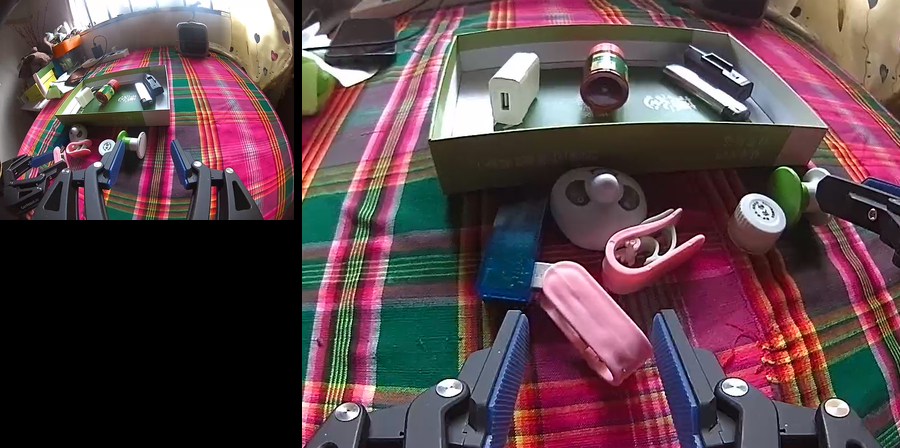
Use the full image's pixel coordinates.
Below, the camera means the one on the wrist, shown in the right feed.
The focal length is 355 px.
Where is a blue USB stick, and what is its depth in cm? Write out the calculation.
Location: (512, 252)
Edge pixels: (485, 244), (538, 254)
Size in pixels = √((538 - 485)² + (254 - 244)²) = 54 px
Actual size ≈ 2.3 cm
Depth = focal length × actual size / size in pixels = 355 × 2.3 / 54 = 15.1 cm
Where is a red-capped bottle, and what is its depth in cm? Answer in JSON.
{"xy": [605, 74], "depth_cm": 20.3}
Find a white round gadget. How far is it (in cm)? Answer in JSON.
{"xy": [598, 206], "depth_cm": 15.4}
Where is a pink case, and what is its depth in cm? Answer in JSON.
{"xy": [589, 327], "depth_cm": 11.5}
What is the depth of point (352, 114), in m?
0.222
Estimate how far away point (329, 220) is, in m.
0.161
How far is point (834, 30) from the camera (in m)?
0.481
